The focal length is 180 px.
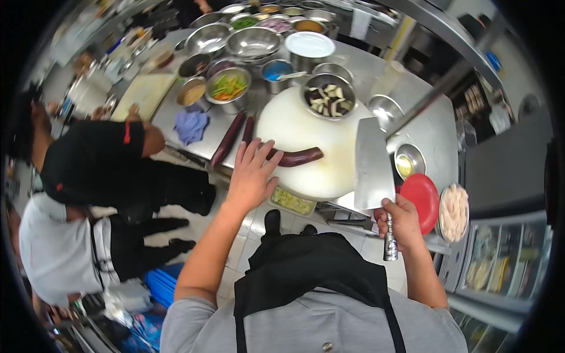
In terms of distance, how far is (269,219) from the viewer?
1304 mm

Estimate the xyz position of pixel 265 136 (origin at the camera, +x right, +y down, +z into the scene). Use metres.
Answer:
(-0.046, -0.126, 0.474)

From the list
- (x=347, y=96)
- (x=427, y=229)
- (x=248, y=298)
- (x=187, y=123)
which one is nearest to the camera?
(x=248, y=298)

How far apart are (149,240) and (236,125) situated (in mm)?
1541

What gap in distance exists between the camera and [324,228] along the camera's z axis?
1288 millimetres

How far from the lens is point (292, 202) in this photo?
3.760 ft

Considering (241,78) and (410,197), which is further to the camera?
(241,78)

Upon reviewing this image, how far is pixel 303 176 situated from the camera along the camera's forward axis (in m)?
0.455

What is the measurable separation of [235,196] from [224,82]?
0.436 metres

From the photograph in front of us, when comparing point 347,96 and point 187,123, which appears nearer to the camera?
point 347,96

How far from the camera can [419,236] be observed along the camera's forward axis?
0.815 ft

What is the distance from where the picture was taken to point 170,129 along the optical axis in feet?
1.957

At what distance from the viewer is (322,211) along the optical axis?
4.108 feet

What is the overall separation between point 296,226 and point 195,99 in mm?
1051

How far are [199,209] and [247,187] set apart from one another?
3.527 ft

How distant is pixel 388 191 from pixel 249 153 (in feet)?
1.003

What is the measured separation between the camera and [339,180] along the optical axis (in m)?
0.445

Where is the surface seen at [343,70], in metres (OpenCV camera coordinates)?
(0.227, -0.424, 0.556)

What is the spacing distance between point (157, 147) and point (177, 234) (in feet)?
3.877

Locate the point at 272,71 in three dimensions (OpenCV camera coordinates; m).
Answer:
(-0.038, -0.418, 0.583)

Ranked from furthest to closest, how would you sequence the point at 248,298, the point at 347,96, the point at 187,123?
1. the point at 187,123
2. the point at 347,96
3. the point at 248,298

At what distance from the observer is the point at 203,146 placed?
58.9 cm
